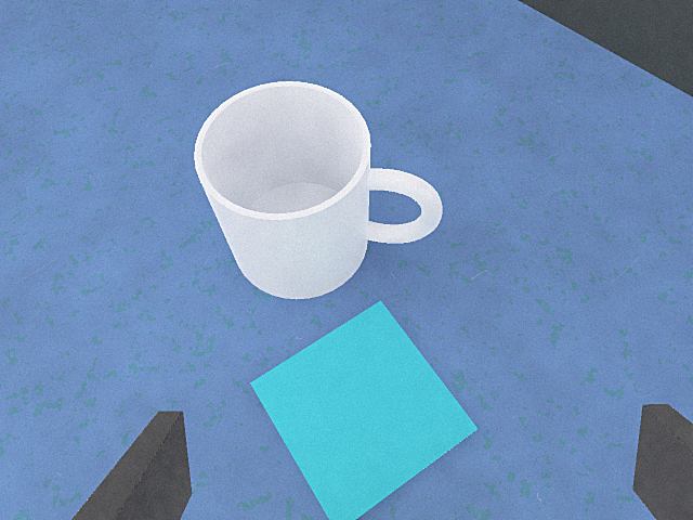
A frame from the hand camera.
Measured point to point, the tile at <362, 413> and the mug at <299, 170> are 14.2 centimetres apart.
Measured from the camera, the farther of the mug at <299, 170> and the tile at <362, 413> is the mug.
The real-world distance between the spot at <303, 22> and the spot at <179, 303> is approximately 23.6 centimetres.
A straight line from the spot at <465, 18> to the spot at <425, 328> would be 24.8 centimetres long.
The distance from the camera to the spot at <364, 434> comes out to 24.9 centimetres.
Of the spot at <303, 22> and the spot at <179, 303>, the shallower in depth is the spot at <179, 303>.
Looking through the camera, the spot at <428, 407> is about 25.4 centimetres away.
